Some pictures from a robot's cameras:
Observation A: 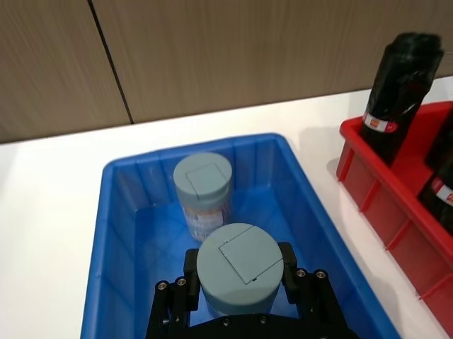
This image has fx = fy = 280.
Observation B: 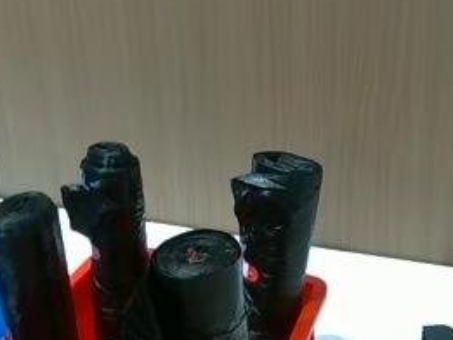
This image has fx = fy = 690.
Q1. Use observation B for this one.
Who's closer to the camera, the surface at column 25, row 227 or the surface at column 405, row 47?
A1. Going with the surface at column 25, row 227.

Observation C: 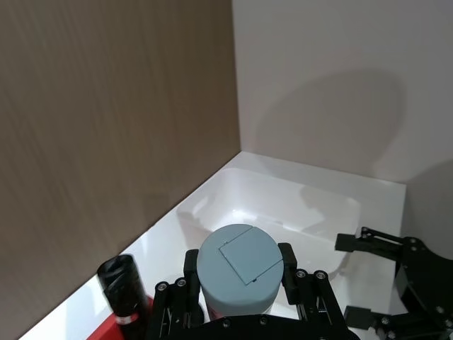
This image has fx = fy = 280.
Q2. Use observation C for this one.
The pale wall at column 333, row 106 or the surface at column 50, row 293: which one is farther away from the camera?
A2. The pale wall at column 333, row 106 is more distant.

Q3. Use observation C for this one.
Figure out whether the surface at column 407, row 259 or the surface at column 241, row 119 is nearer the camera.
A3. It's the surface at column 407, row 259.

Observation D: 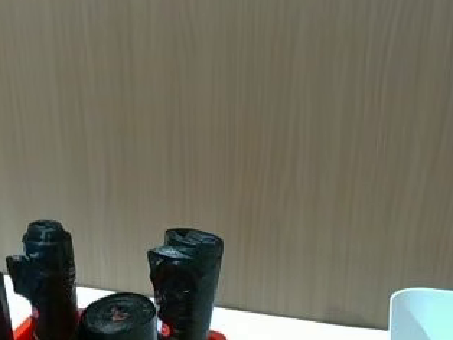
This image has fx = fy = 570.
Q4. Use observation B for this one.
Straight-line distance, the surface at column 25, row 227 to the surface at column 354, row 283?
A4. It's about 326 mm.

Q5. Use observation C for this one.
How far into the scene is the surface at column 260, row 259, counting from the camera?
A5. I'd say 167 mm.

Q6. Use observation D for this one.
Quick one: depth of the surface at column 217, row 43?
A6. The camera is 570 mm from the surface at column 217, row 43.

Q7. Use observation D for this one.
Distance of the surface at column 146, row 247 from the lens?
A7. That's 652 mm.

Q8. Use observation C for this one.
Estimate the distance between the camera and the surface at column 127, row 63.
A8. I'd say 509 mm.

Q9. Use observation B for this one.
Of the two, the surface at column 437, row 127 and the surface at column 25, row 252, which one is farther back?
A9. The surface at column 437, row 127 is more distant.

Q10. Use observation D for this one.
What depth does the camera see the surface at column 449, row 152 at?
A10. I'd estimate 548 mm.

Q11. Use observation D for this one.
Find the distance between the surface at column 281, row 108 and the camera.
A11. Estimated at 573 mm.

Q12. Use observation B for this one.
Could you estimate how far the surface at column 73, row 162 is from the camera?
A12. Somewhere near 726 mm.

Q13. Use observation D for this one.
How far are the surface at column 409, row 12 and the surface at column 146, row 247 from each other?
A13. About 362 mm apart.

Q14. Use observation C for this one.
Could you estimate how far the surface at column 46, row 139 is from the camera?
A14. The camera is 419 mm from the surface at column 46, row 139.

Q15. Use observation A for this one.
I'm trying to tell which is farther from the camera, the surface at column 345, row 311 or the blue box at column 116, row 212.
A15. It would be the blue box at column 116, row 212.

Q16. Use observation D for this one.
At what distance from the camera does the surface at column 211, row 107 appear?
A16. The camera is 589 mm from the surface at column 211, row 107.

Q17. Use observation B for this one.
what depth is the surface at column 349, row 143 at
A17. Roughly 606 mm from the viewpoint.

